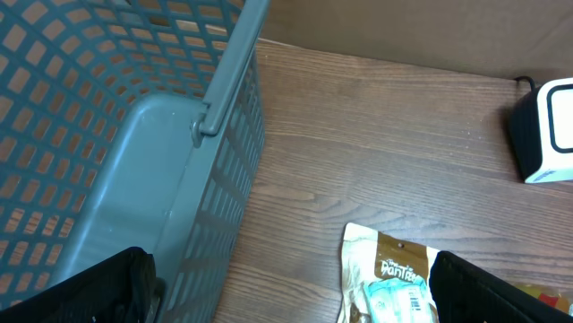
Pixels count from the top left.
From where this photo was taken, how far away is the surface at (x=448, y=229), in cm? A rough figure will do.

About 40 cm

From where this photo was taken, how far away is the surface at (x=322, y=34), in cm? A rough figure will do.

About 48 cm

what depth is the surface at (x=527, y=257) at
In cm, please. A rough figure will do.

About 38 cm

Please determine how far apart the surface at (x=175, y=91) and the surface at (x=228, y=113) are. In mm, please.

About 336 mm

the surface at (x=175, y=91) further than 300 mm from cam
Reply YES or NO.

YES

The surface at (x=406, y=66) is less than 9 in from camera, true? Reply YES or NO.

NO

